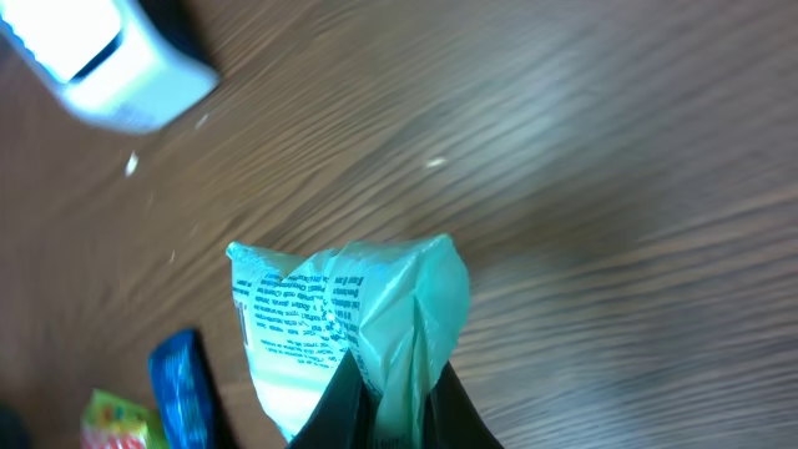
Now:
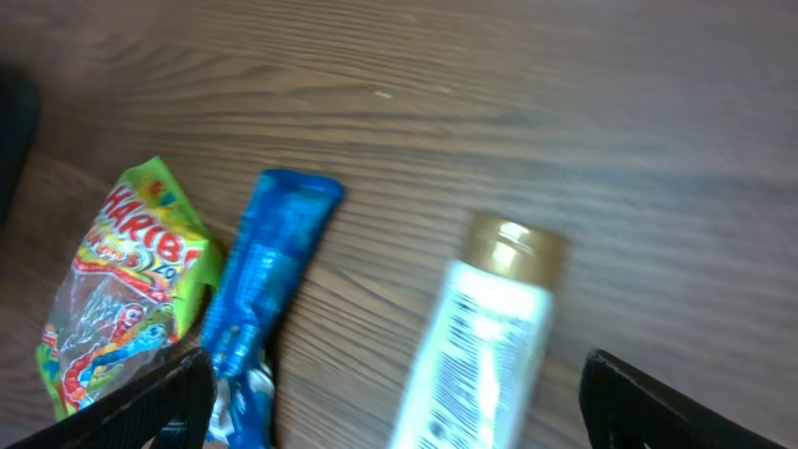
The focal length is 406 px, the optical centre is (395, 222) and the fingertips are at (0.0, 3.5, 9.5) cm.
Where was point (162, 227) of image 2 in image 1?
[119, 437]
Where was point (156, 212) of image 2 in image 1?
[113, 429]
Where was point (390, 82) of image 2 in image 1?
[169, 249]
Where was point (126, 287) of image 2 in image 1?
out of view
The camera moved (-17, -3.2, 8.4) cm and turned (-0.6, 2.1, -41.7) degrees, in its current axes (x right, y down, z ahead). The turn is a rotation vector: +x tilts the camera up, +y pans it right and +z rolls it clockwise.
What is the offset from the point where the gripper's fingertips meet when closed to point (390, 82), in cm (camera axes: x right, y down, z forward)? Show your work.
Match in image 1: (169, 249)
Lens distortion: small
Without the rotation = (169, 249) rotated by (0.6, -2.1, 41.7) degrees = (192, 80)
Disparity in x = 192 − 390 = -198 px
Pixels from centre = 192 − 395 = -203 px
Depth = (focal length × move right − pixels from centre × move ahead) / disparity = (406 × (-17) − (-203) × 8.4) / (-198) = (-6902 − (-1705.2)) / (-198) = -5196.8 / (-198) = 26.2 cm
Right of the camera = (x − centre x) × depth / focal length = (390 − 395) × 26.2 / 406 = -0.3 cm
Down from the camera = (y − centre y) × depth / focal length = (82 − 222) × 26.2 / 406 = -9.0 cm
From the fingertips = (right, down, depth) − fingertips = (-0.3, -9.0, 26.2) − (0.0, 3.5, 9.5) = (-0.3, -12.5, 16.7) cm
Is that point where the fingertips would close? no
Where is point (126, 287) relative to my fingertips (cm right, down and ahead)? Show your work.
Match in image 1: out of view, so can't triangulate
Depth by eye ≈ 27.5 cm
Right of the camera ≈ -18.4 cm
Down from the camera ≈ 4.5 cm
From the fingertips = (right, down, depth) − fingertips = (-18.4, 4.5, 27.5) − (0.0, 3.5, 9.5) = (-18.4, 1.0, 18.0) cm
Is that point where the fingertips would close? no
